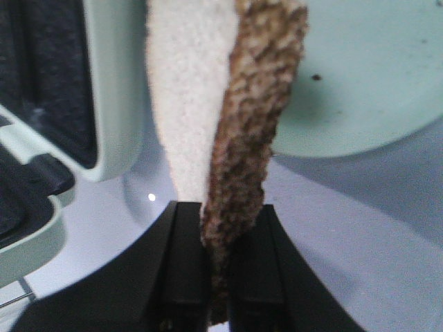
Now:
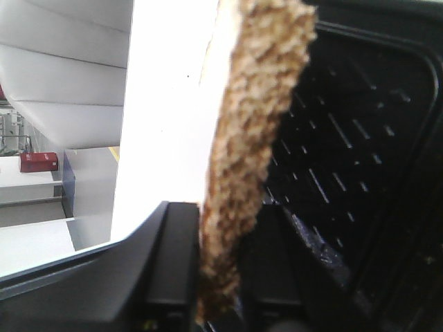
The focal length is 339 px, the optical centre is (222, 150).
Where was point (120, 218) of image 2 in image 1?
out of view
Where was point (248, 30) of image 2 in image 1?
moved
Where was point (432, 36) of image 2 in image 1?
out of view
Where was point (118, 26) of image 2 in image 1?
out of view
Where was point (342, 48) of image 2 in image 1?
out of view
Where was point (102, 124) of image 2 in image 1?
out of view
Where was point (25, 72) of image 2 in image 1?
out of view
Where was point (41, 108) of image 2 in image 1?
out of view
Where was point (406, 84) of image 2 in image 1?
out of view
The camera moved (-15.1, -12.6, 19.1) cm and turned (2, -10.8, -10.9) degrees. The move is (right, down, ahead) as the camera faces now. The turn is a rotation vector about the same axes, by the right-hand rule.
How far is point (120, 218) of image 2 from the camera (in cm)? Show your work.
Match in image 1: out of view, so can't triangulate
Depth ≈ 58.5 cm
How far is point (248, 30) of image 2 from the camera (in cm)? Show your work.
Match in image 1: it moved, so can't triangulate
Depth ≈ 7.7 cm
